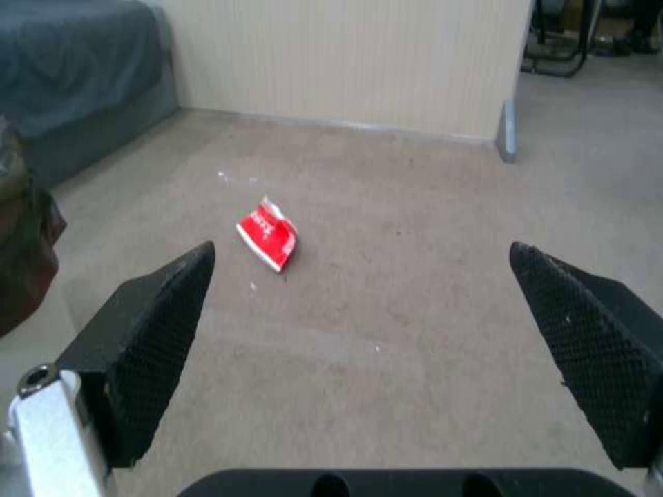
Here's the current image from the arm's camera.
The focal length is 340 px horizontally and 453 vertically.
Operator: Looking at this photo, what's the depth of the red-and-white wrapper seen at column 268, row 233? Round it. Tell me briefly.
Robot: Around 30 inches.
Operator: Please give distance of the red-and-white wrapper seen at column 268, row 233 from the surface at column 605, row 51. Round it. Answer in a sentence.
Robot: That's roughly 122 inches.
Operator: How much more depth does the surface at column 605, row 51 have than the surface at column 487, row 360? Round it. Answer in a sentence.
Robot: The surface at column 605, row 51 is farther by 80 inches.
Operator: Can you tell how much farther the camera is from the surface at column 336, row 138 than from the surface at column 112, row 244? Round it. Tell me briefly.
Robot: Just about 19 inches.
